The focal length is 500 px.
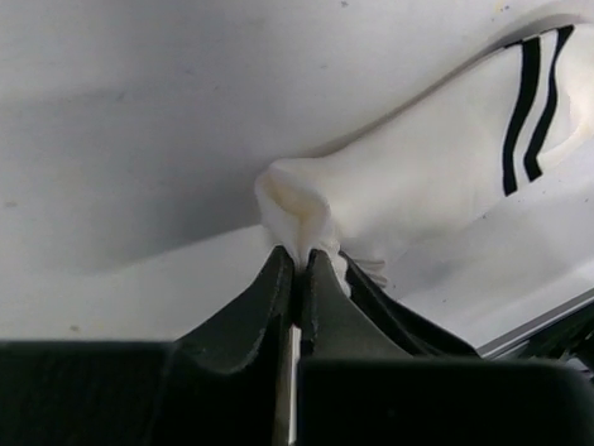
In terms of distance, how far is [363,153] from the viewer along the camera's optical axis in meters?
0.158

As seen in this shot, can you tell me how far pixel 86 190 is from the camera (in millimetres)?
124

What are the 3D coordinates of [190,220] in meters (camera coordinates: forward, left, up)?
(0.147, 0.031, 0.001)

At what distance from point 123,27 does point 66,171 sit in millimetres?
37

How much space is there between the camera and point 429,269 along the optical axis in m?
0.246

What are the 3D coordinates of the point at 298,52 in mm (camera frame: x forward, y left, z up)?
(127, -1, 44)

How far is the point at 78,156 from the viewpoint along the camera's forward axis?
11.7 cm

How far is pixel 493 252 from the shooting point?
272 mm

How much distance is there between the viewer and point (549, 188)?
0.256 meters

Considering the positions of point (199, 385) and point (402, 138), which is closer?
point (199, 385)

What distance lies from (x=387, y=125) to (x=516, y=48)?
0.172ft

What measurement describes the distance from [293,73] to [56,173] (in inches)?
2.49

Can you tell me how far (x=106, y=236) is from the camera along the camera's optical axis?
0.448ft

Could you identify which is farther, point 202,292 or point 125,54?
point 202,292

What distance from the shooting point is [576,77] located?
0.612 feet

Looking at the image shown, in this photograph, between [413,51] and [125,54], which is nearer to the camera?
[125,54]

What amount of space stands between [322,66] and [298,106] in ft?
0.043

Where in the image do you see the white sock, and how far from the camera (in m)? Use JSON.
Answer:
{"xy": [453, 166], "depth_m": 0.182}
